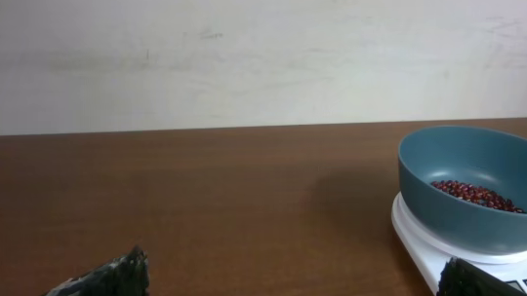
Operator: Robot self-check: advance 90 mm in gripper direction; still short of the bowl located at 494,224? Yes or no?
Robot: yes
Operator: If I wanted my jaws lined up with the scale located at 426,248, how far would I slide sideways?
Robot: 127 mm to the right, approximately.
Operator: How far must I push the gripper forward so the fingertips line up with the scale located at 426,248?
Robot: Approx. 173 mm.
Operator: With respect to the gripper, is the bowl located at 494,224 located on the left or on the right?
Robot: Should be right.
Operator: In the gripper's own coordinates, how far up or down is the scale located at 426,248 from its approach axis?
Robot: Move 144 mm down.
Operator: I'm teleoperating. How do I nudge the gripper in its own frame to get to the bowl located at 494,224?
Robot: Go 156 mm to the right, 83 mm down and 132 mm forward.
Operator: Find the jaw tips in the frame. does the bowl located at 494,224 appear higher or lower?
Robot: In the frame, the bowl located at 494,224 appears higher than the jaw tips.
